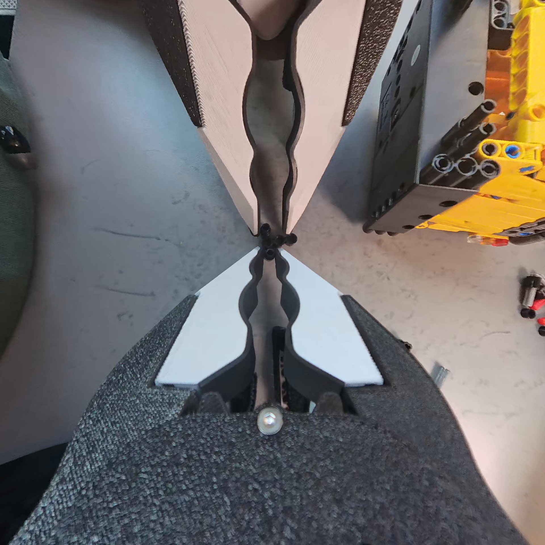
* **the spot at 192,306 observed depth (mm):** 89
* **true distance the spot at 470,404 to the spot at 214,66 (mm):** 246
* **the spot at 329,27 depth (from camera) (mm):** 86
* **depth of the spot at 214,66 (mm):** 90
